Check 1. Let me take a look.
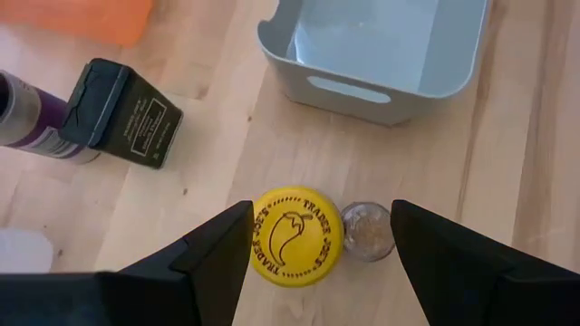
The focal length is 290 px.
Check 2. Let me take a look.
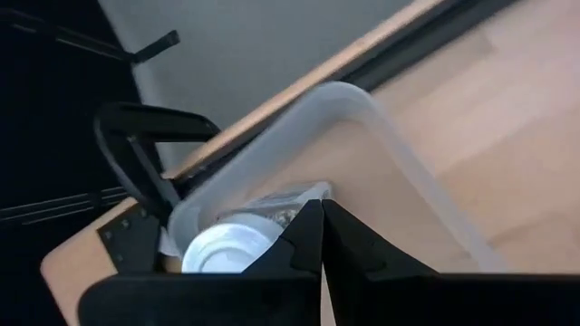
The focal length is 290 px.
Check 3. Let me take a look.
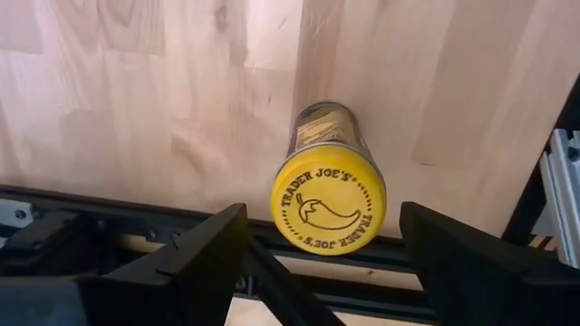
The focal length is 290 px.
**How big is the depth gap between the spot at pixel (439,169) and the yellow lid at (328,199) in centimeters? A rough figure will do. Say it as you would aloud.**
ten centimetres

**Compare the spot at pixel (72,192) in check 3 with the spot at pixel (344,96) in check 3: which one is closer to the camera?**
the spot at pixel (344,96) in check 3

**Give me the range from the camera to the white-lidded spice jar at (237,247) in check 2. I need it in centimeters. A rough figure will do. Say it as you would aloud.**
ten centimetres

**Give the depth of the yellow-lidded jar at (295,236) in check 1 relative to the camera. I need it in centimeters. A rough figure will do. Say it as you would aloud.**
fourteen centimetres

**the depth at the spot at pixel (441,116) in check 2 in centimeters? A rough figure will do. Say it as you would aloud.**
seventeen centimetres

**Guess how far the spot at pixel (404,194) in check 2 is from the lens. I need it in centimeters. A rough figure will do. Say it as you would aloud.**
eighteen centimetres

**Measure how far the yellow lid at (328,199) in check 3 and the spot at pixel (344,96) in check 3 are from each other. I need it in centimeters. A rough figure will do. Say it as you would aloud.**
eleven centimetres

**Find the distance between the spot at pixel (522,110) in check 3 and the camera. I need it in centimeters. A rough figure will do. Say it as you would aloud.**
twenty centimetres

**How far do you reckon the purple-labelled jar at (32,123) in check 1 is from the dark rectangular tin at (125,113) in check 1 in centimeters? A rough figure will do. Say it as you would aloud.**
six centimetres

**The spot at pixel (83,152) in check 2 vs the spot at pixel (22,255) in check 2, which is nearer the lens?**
the spot at pixel (22,255) in check 2

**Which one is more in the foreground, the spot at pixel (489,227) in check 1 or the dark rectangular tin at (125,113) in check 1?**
the dark rectangular tin at (125,113) in check 1

